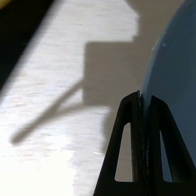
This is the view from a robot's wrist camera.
Query: Please compute the straight-line distance between the spot at column 15, row 168 and the spot at column 45, row 139.
A) 0.026 m B) 0.040 m C) 0.017 m
Result: B
Query: Please compute the straight-line distance between the spot at column 121, row 80 and the spot at column 42, row 171.
A) 0.117 m B) 0.033 m C) 0.017 m D) 0.062 m
Result: A
Query: Please compute the straight-line distance between the spot at column 110, row 35 and the spot at column 50, row 176.
A) 0.150 m B) 0.093 m
Result: A
Query: How far back from the lens is the spot at column 110, row 35?
A) 0.263 m B) 0.137 m C) 0.503 m D) 0.071 m
Result: A
